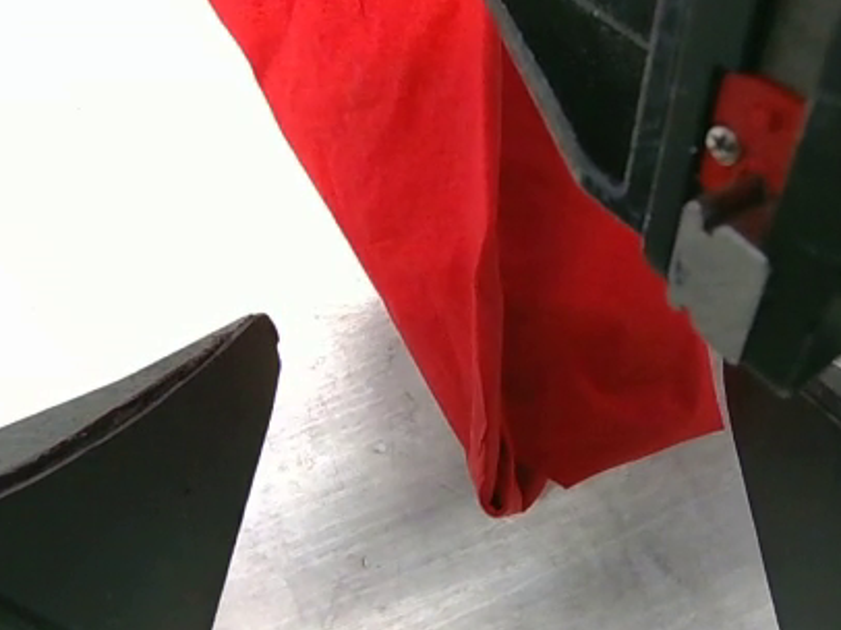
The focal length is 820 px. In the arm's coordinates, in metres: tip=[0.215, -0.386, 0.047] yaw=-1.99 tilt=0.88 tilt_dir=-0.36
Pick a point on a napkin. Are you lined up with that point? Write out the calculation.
Napkin: pixel (556, 357)
Where the gripper would land if it went straight down: (506, 323)
Error right in the image ≈ 0.009 m
Error up in the image ≈ -0.007 m
Image right, in the arm's axes = (cos(yaw), sin(yaw)) = (cos(-1.99), sin(-1.99)) = (-0.407, -0.913)
Image up, in the arm's axes = (-sin(yaw), cos(yaw)) = (0.913, -0.407)
Move = error right * image right + error up * image up = 0.009 * (-0.407, -0.913) + (-0.007) * (0.913, -0.407) = (-0.010, -0.005) m
New position = tip + move = (0.215, -0.386) + (-0.010, -0.005) = (0.205, -0.391) m
Length of the move = sqrt((-0.010)^2 + (-0.005)^2) = 0.011 m
Lined up (within 0.02 m)? 0.011 < 0.02, so yes
